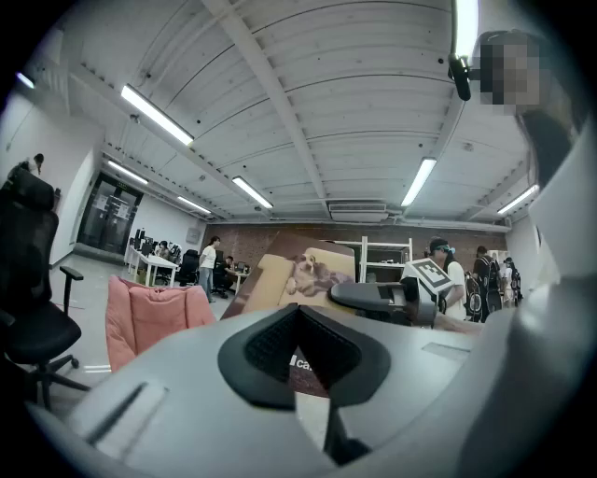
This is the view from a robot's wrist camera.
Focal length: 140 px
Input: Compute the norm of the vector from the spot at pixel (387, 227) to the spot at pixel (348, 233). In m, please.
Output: 1.106 m
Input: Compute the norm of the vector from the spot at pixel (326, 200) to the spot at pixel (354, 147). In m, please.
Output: 1.454 m
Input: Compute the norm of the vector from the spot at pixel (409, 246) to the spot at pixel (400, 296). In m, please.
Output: 3.300 m
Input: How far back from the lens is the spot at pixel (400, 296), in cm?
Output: 15.1 cm
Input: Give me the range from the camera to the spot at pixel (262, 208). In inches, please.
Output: 146.2 in
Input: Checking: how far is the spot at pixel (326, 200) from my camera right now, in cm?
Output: 317.4 cm
